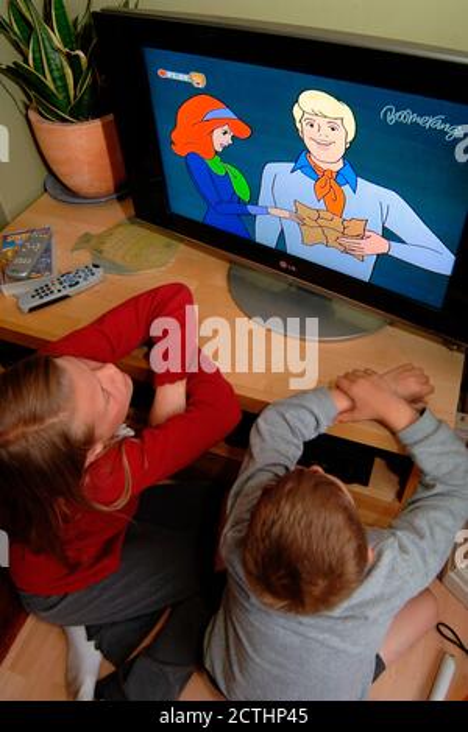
wondering how long the terracotta flower pot is
Round it. Answer: Probably 0.2 m.
Wider than 0.078 m? I mean the remote control near (61, 287). (Y/N) Answer: N
What is the true 3D distance from the remote control near (61, 287) to the red sweater near (141, 450)? Round it. Answer: About 0.4 m.
